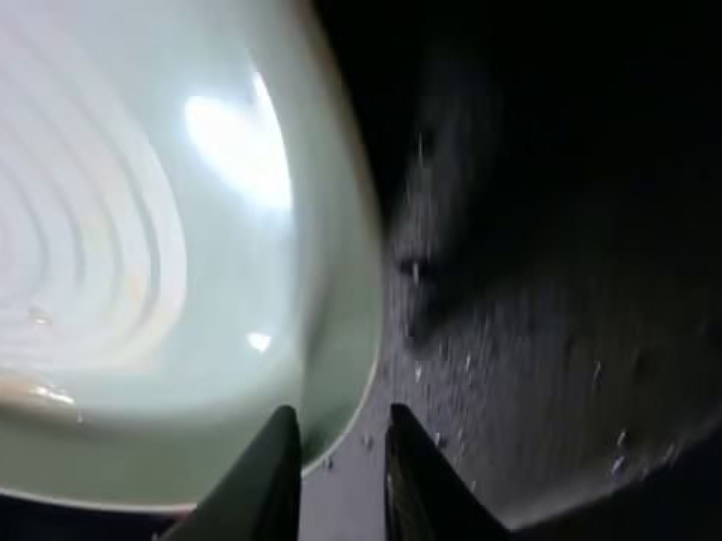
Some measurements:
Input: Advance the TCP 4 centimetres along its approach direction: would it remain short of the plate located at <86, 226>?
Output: No
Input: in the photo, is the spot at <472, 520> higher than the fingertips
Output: No
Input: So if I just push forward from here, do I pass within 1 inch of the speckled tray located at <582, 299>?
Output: No
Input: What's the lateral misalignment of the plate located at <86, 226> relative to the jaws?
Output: Left by 0.05 metres
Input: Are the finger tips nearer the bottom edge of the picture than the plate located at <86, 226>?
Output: Yes
